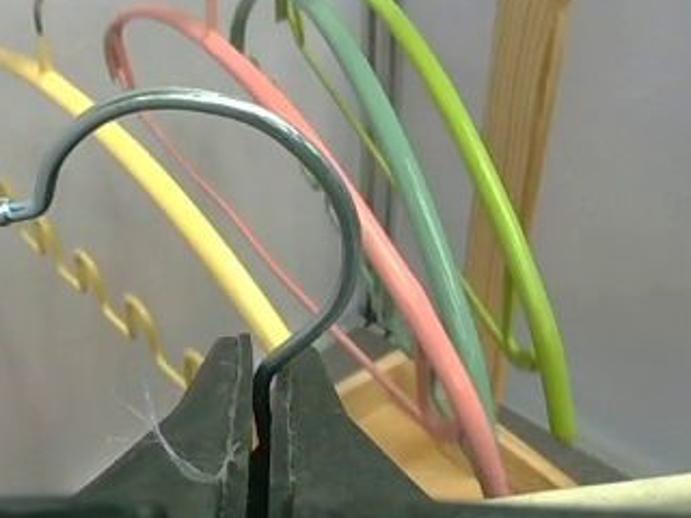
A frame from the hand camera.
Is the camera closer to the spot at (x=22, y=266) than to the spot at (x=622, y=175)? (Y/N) Y
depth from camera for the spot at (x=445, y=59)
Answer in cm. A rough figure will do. 81
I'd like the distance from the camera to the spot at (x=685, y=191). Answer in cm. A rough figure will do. 72
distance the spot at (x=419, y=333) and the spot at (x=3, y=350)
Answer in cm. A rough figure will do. 46
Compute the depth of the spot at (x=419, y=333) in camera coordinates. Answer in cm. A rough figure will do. 32
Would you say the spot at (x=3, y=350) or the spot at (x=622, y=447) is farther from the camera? spot at (x=622, y=447)
